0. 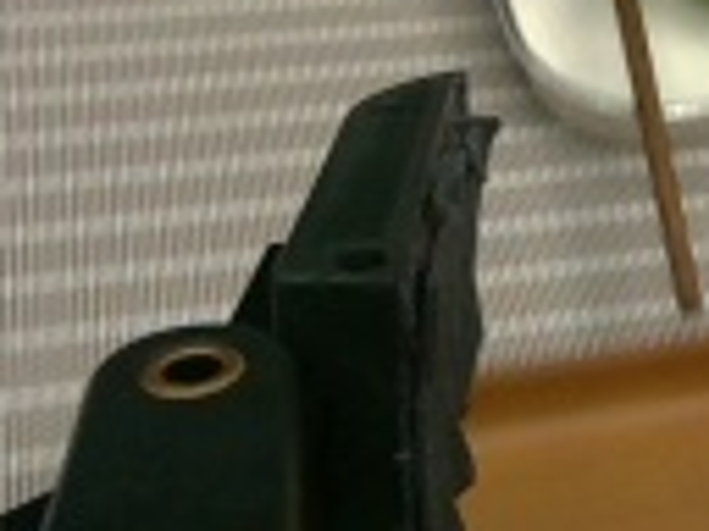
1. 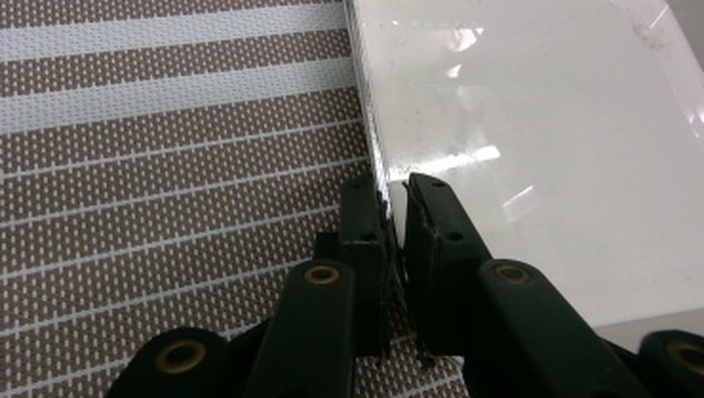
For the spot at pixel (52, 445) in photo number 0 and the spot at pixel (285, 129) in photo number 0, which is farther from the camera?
the spot at pixel (285, 129) in photo number 0
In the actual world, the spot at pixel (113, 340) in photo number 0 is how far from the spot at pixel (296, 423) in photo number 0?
6.8 inches
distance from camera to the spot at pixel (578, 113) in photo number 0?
10.2 inches
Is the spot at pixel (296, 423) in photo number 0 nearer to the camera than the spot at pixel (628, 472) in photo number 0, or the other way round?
the spot at pixel (296, 423) in photo number 0
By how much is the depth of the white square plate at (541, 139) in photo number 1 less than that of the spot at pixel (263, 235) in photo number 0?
4.9 inches
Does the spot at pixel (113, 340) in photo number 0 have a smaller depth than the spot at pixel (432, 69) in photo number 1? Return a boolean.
false
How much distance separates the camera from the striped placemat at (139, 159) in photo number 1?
4.2 inches
